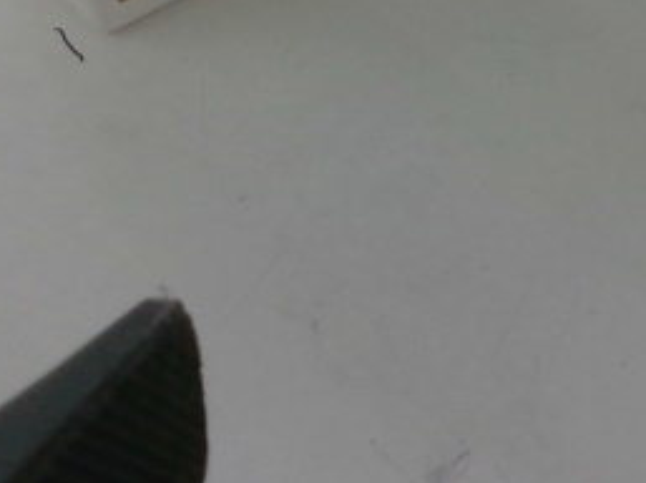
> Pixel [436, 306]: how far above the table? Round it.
0.00 m
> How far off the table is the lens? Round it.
0.48 m
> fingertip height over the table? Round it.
0.37 m
